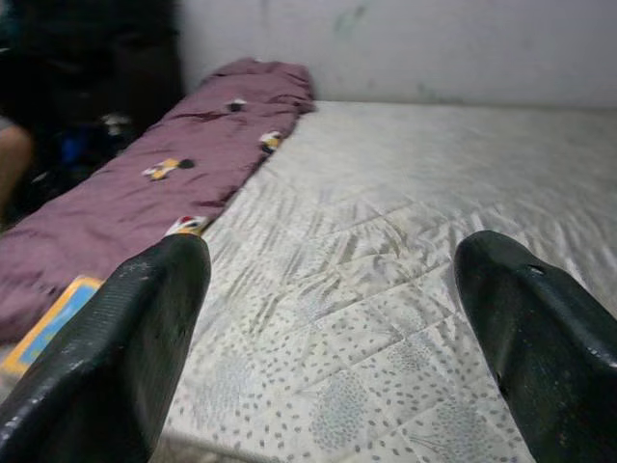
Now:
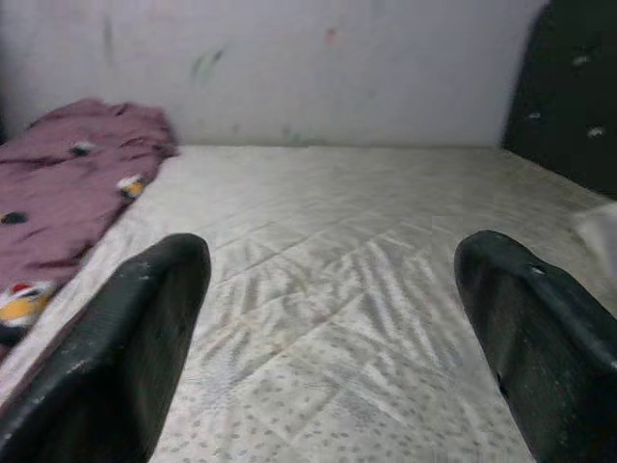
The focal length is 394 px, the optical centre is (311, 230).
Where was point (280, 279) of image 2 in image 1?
[377, 239]
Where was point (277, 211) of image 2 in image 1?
[391, 174]
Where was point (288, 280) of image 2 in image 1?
[384, 241]
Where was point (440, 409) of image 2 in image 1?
[483, 375]
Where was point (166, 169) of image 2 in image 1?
[302, 125]
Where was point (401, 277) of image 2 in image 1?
hidden
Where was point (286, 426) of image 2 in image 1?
[349, 355]
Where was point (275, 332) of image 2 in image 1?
[360, 283]
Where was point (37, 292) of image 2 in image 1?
[196, 224]
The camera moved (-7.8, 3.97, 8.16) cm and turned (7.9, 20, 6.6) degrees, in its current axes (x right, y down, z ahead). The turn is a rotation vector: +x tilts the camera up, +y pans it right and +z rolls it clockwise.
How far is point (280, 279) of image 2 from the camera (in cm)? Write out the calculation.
Match in image 1: (377, 239)
Lens distortion: small
Corrected for the turn = (377, 239) rotated by (-7.9, -20, -6.6) degrees = (242, 295)
Parallax in x = 242 - 280 = -38 px
Pixels from centre = 242 - 311 = -69 px
Depth = (focal length * move right - pixels from centre * move ahead) / parallax = (394 * (-7.8) - (-69) * 8.16) / (-38) = (-3073.2 - (-563.04)) / (-38) = -2510.16 / (-38) = 66.1 cm
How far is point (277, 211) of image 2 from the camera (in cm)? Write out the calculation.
Match in image 1: (391, 174)
Lens distortion: small
Corrected for the turn = (391, 174) rotated by (-7.9, -20, -6.6) degrees = (248, 229)
Parallax in x = 248 - 277 = -29 px
Pixels from centre = 248 - 311 = -63 px
Depth = (focal length * move right - pixels from centre * move ahead) / parallax = (394 * (-7.8) - (-63) * 8.16) / (-29) = (-3073.2 - (-514.08)) / (-29) = -2559.12 / (-29) = 88.2 cm
